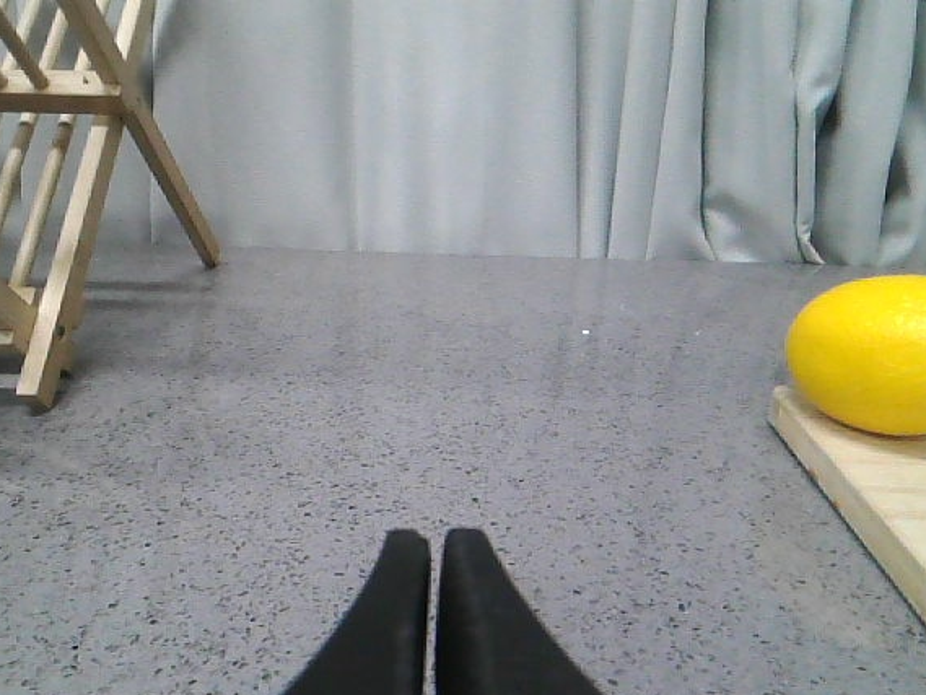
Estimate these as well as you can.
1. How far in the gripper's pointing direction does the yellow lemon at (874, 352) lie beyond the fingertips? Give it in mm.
About 194mm
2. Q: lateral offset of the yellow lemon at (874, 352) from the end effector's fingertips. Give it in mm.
Right: 172mm
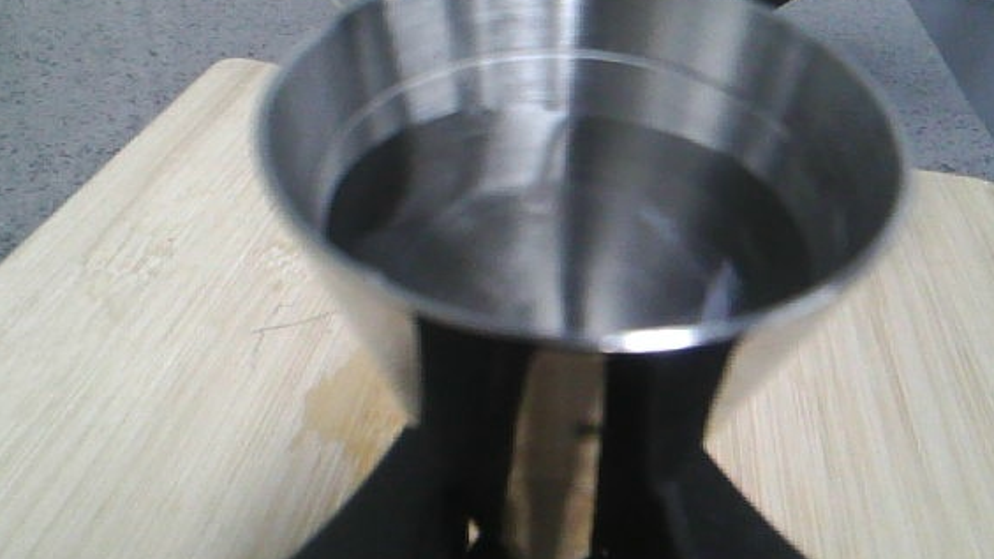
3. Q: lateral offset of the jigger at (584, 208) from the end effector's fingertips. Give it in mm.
Right: 4mm
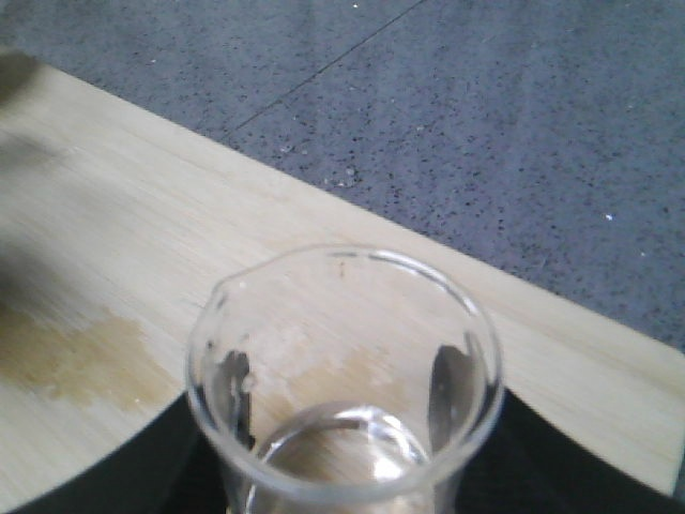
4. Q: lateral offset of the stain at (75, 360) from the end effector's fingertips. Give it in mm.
Left: 79mm
